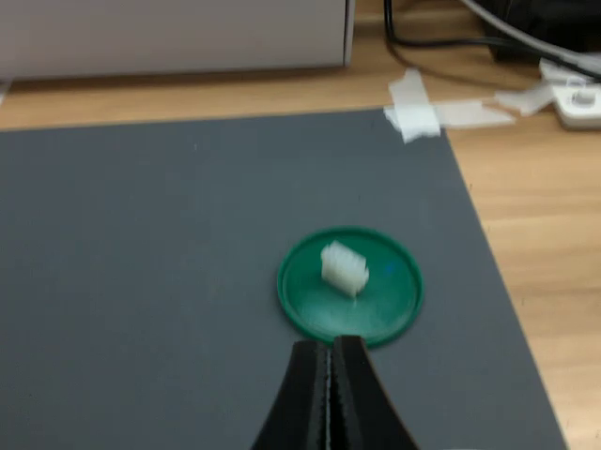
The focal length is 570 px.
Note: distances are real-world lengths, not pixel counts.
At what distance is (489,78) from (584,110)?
8.8 centimetres

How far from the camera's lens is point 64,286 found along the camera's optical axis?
36.1cm

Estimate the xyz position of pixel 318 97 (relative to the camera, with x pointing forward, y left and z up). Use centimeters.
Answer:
(49.1, -1.5, 11.0)

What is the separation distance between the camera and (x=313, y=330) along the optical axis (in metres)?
0.325

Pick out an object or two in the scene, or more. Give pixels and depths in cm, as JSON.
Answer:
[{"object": "terminal", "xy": [345, 267], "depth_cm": 33.6}]

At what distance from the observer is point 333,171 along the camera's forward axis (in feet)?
1.386

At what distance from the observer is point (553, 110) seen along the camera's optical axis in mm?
457

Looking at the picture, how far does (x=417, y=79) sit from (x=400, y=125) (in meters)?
0.068

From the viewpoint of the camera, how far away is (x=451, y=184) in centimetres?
40.7

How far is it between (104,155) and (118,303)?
149 millimetres

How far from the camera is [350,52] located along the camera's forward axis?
1.694 feet

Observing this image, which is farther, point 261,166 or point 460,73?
point 460,73

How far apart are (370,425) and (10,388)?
0.255 metres

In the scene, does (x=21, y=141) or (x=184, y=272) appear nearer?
(x=184, y=272)

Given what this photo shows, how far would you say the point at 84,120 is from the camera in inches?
19.12

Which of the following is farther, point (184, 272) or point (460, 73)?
point (460, 73)

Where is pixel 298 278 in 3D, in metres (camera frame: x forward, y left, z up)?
(0.353, 0.002, -0.034)

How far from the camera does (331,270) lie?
13.43 inches
